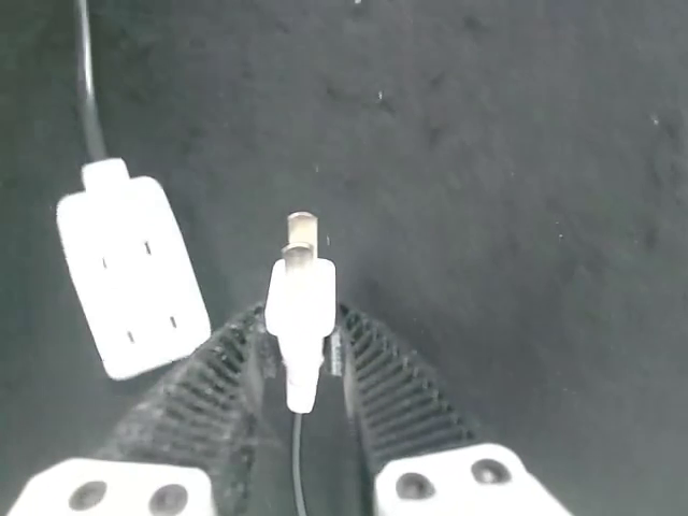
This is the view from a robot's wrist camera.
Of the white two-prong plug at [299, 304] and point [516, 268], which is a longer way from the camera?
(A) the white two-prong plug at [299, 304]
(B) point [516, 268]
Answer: (B)
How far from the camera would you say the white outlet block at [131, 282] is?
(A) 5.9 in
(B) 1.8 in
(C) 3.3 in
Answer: (A)
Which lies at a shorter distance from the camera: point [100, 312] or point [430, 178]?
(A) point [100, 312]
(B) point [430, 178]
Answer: (A)
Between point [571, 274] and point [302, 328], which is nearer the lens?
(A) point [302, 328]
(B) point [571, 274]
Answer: (A)
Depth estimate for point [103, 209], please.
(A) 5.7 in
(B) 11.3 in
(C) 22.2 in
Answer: (A)
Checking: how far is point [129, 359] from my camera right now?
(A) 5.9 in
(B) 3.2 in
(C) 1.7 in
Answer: (A)
